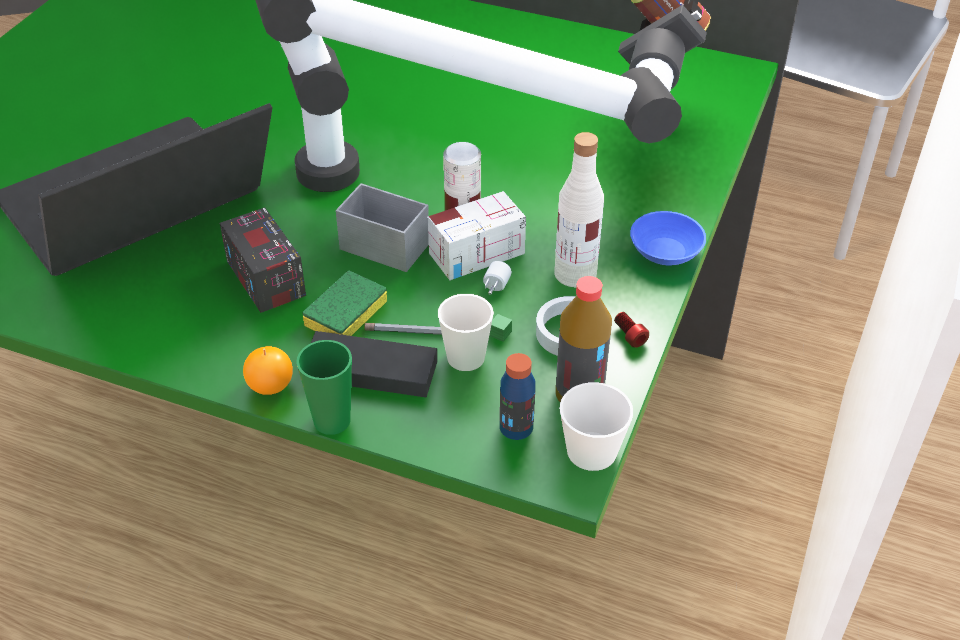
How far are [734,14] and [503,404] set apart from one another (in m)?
0.97

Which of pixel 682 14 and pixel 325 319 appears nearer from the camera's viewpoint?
pixel 325 319

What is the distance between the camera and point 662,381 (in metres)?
2.54

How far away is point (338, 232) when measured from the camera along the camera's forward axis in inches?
66.46

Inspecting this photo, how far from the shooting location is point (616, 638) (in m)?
2.10

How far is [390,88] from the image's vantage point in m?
2.01

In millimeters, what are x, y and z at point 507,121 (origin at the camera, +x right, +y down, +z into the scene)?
(45, -326, 1940)

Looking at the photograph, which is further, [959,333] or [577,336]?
[577,336]

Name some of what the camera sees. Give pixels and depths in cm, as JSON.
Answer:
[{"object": "can", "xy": [461, 174], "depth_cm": 165.2}, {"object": "sponge", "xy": [345, 305], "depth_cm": 159.0}]

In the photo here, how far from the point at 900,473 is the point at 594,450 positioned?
1.229 feet

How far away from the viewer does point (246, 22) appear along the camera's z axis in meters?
2.16

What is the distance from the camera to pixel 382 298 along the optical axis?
1616 mm

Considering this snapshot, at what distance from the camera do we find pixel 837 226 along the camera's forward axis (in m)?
2.91

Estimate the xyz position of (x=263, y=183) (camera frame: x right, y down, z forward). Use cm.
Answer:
(-33.3, -21.0, 182.1)

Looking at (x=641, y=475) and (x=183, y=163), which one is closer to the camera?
(x=183, y=163)

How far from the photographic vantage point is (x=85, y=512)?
229.2cm

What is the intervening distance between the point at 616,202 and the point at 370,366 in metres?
0.51

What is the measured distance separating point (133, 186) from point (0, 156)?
41.4cm
